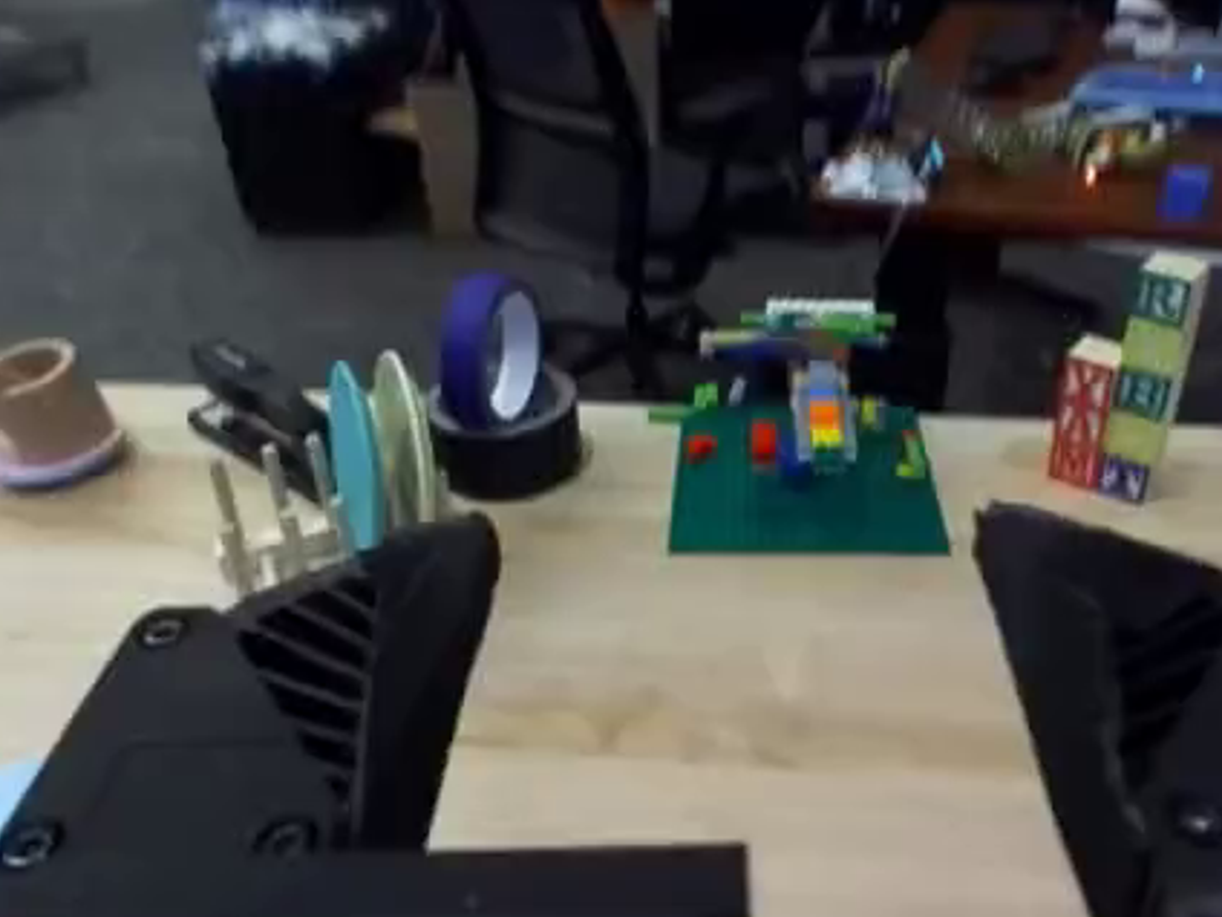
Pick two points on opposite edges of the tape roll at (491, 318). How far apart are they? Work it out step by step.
Actual size ≈ 8.6 cm
Edges: (489, 275), (489, 425)
Size in the image = 425 - 275 = 150 px
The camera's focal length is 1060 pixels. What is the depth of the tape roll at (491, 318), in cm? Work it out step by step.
Depth = focal length · actual size / size in the image = 1060 · 8.6 / 150 = 60.8 cm
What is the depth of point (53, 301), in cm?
298.7
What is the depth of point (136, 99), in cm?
483.5
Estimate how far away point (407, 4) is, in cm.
341.8
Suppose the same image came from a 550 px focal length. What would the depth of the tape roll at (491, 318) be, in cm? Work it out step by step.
Depth = focal length · actual size / size in the image = 550 · 8.6 / 150 = 31.5 cm
